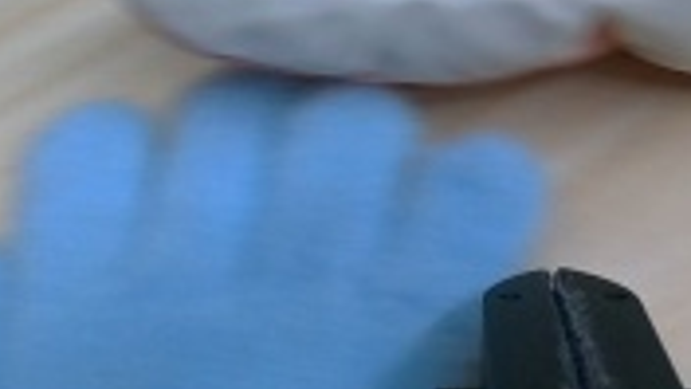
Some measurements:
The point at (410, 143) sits 131 mm from the camera.
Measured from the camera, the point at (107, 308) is 121 mm away.
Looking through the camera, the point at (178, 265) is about 124 mm away.
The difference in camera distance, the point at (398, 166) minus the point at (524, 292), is 35 mm.
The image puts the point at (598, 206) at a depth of 124 mm.
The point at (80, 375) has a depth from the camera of 117 mm.
